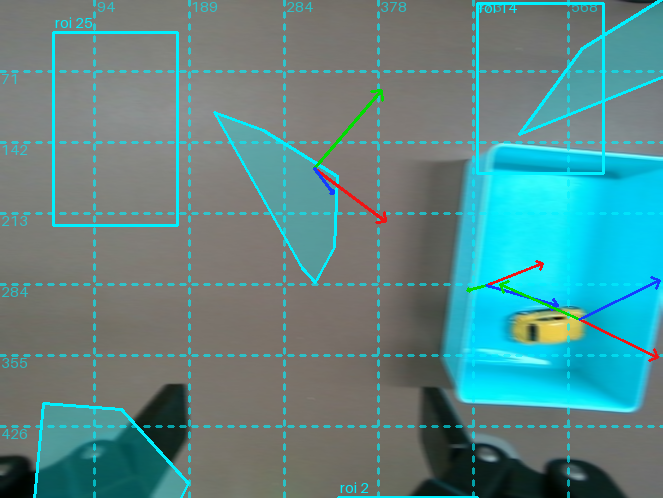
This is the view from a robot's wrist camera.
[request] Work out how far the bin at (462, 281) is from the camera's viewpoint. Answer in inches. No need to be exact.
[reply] 21 inches
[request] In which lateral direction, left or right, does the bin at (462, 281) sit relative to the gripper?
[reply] right
